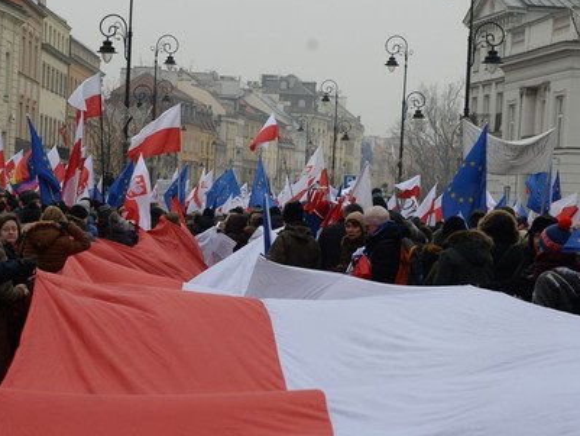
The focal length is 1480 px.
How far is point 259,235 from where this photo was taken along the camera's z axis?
55.4 ft

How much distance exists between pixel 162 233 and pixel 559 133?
45.8 metres

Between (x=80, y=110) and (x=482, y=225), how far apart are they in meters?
13.6

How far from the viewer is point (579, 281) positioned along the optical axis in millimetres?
8973

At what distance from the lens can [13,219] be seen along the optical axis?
11.2 metres

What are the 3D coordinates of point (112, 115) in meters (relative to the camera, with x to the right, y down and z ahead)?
(-9.56, -5.52, 79.39)

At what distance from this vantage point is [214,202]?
33.0 m

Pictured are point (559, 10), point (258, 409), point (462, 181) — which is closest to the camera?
point (258, 409)

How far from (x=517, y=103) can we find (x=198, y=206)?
116 feet

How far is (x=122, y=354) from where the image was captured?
715 centimetres

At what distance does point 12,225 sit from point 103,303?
3.47 m

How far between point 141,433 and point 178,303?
2.97 m

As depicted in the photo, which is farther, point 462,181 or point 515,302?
point 462,181

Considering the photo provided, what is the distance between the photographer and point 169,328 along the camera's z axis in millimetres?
7399

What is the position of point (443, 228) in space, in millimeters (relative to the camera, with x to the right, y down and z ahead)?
(1396, 92, 13581)

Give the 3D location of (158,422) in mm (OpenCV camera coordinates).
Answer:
(-441, 684, 4957)

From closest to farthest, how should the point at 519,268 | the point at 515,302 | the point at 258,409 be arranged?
the point at 258,409 → the point at 515,302 → the point at 519,268

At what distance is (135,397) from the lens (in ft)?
17.1

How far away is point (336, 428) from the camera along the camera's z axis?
4914 millimetres

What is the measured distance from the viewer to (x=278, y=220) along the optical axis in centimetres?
2032

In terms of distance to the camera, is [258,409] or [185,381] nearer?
[258,409]

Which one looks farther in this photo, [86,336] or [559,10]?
[559,10]

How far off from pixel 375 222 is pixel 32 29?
68813mm
